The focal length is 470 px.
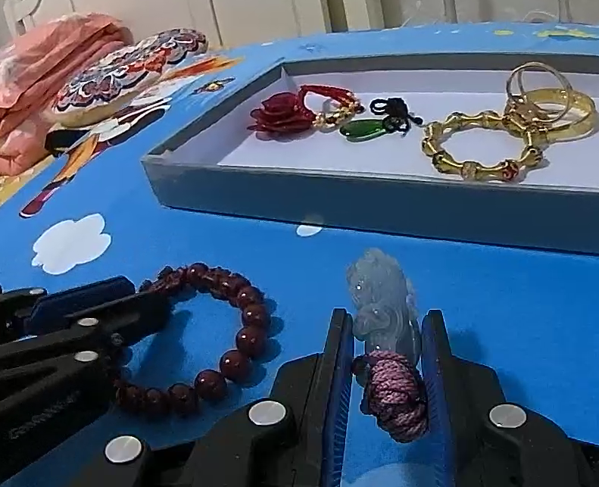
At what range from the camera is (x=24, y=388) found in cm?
11.1

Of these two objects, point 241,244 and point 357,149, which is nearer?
point 241,244

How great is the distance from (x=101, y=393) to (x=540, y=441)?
11.0 cm

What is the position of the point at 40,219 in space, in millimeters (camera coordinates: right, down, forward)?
(-214, -16, 340)

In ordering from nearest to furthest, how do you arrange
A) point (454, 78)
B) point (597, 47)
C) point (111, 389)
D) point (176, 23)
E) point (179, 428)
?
point (111, 389) → point (179, 428) → point (454, 78) → point (597, 47) → point (176, 23)

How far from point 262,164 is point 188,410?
0.583ft

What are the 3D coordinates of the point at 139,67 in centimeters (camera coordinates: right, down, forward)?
(-32.0, -32.7, 82.3)

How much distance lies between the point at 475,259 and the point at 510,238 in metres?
0.017

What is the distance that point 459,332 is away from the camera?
6.16 inches

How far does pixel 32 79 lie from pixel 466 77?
1145mm

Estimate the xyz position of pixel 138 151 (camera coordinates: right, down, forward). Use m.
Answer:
(-0.144, -0.078, 0.392)

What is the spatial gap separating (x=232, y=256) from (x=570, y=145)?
0.626 ft

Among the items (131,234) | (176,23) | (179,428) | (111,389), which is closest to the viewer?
(111,389)

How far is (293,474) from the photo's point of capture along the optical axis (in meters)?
0.069

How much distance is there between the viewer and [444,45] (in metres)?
0.414

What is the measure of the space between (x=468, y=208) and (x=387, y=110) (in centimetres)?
14.3

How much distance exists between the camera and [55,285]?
9.97 inches

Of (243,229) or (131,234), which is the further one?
(131,234)

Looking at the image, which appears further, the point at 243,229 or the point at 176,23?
the point at 176,23

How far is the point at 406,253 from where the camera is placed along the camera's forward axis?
19.7 cm

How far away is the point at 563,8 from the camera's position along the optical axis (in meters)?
0.752

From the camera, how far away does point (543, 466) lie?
2.32 inches

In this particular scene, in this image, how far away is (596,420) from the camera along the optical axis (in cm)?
11.2
